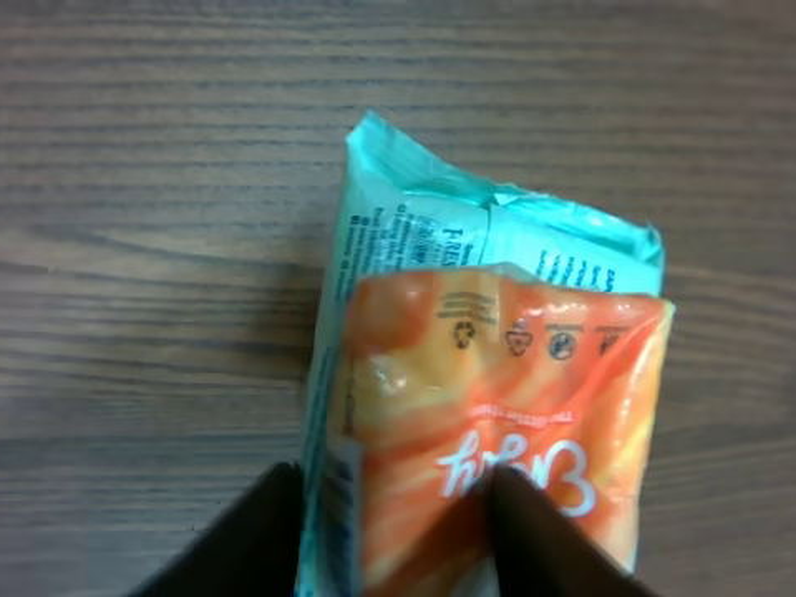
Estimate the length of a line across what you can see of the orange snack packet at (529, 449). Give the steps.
Physical span ≈ 5.4 cm
Edges: (328, 418), (644, 468)
Apparent span = sqrt((644 - 328)^2 + (468 - 418)^2) = 320 px
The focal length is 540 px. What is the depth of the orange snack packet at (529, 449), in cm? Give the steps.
Distance = focal length * physical span / apparent span = 540 * 5.4 / 320 = 9.1 cm
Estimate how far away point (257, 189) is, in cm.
20.1
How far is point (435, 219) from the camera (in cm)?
10.0
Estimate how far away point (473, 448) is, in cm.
8.3
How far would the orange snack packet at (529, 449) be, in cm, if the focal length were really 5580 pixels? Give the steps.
Distance = focal length * physical span / apparent span = 5580 * 5.4 / 320 = 94.2 cm
